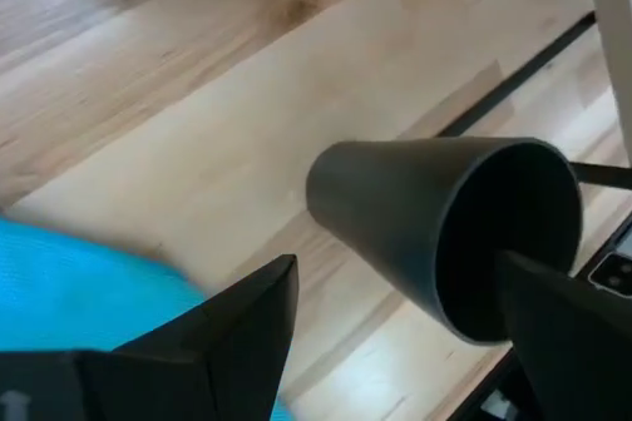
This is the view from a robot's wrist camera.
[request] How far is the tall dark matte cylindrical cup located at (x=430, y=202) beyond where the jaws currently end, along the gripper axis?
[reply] 2.7 centimeters
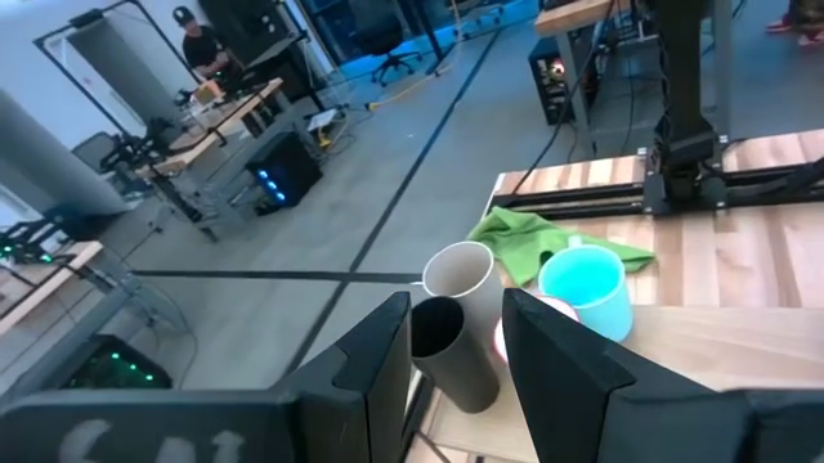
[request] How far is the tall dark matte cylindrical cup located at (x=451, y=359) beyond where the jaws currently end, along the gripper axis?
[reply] 24.2 centimeters
